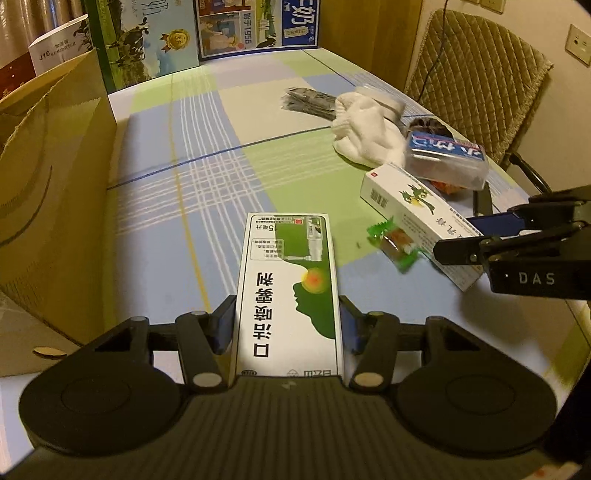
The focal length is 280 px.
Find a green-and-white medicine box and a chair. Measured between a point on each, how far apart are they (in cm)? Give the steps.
Green-and-white medicine box: pixel (292, 281), depth ≈ 14.9 cm
Chair: pixel (477, 74), depth ≈ 54.9 cm
Offset in the image plane ≈ 71.8 cm
Depth offset = 54.9 - 14.9 = 40.0 cm
Distance = √(offset in the image plane² + depth offset²) = √(71.8² + 40.0²) = 82.2 cm
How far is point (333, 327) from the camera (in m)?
0.132
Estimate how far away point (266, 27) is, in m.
0.483
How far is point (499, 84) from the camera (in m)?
0.497
